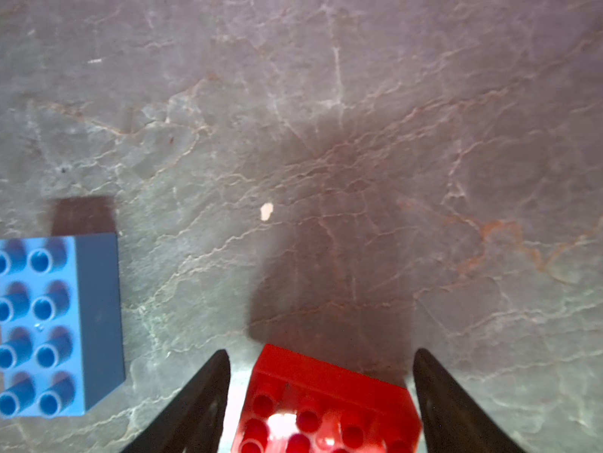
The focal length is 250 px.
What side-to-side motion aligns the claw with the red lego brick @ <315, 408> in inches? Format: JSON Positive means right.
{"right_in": -0.1}
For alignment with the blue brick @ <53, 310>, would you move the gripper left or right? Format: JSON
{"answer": "left"}
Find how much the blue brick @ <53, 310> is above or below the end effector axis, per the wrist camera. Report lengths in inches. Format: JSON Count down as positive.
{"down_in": -0.8}
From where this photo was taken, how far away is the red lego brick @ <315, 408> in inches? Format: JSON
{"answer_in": 3.4}
